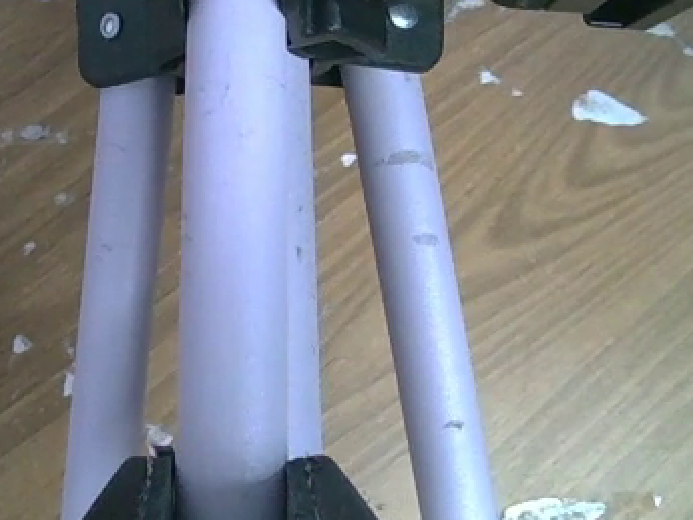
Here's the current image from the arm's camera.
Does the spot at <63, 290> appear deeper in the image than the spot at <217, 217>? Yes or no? yes
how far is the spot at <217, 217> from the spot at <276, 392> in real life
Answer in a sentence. The distance is about 0.02 meters.
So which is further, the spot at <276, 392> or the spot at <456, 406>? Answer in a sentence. That's the spot at <456, 406>.
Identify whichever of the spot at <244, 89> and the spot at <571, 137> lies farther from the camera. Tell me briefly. Probably the spot at <571, 137>.
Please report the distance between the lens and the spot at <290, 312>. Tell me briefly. 0.10 meters, roughly.
